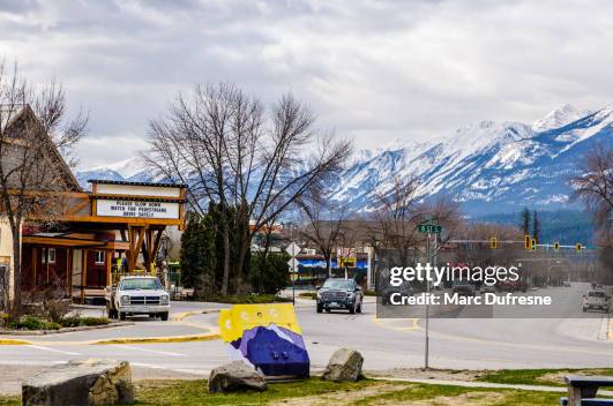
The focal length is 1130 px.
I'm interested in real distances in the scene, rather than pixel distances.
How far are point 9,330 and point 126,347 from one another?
5275mm

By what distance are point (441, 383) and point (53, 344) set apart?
42.8 ft

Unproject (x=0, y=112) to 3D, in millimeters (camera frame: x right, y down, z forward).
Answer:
(-10216, -3026, 37941)

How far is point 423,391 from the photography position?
16640 mm

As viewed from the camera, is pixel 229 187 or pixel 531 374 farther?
pixel 229 187

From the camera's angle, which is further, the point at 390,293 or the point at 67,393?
the point at 390,293

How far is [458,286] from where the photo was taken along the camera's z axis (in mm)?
67001

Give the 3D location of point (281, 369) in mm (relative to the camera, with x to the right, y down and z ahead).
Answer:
(-412, 2710, 18418)

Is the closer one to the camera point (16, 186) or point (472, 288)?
point (16, 186)

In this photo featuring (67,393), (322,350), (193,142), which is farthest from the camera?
(193,142)

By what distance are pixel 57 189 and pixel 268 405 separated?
27.0 metres

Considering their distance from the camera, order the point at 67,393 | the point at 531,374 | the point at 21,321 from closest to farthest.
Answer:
the point at 67,393 → the point at 531,374 → the point at 21,321

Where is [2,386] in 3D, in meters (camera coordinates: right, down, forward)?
(-4.58, 2.78, 17.14)

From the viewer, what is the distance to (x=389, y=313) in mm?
55277

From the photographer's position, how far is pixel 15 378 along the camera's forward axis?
60.6 ft

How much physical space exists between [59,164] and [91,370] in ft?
93.3

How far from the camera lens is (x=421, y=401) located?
15.3 meters

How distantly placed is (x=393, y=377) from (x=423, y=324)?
26.1 m

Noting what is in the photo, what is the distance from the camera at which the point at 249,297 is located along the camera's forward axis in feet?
212

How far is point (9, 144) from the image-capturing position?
38.9 m

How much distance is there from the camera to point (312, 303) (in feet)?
224

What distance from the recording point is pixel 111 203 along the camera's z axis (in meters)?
55.5

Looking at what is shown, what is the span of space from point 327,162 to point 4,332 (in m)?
38.1
